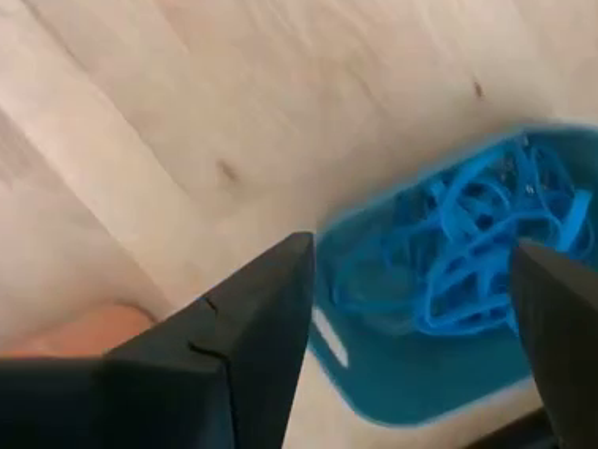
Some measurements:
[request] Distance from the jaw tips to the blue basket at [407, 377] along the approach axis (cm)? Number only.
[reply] 10.3
